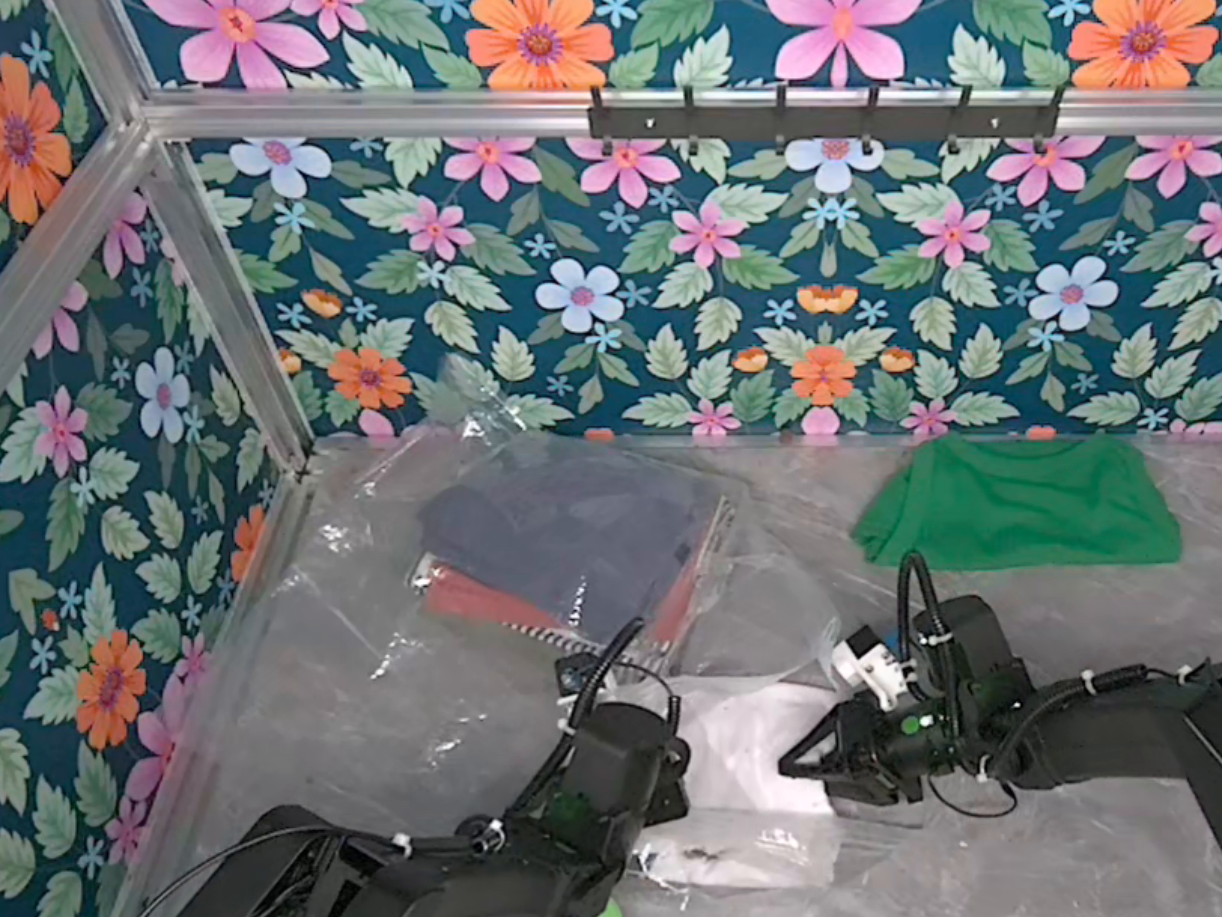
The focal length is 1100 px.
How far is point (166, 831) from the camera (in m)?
0.99
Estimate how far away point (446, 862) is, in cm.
56.6
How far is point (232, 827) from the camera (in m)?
0.94
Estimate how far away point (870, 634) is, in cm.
96.2
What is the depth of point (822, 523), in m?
1.16
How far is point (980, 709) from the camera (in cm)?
82.6
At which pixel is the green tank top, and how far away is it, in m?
(956, 512), 1.131 m
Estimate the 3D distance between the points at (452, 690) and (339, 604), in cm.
16.0
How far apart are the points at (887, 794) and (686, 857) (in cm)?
17.2
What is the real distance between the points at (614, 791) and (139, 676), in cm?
52.5
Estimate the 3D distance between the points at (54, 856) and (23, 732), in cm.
10.9
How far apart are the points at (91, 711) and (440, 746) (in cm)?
28.5
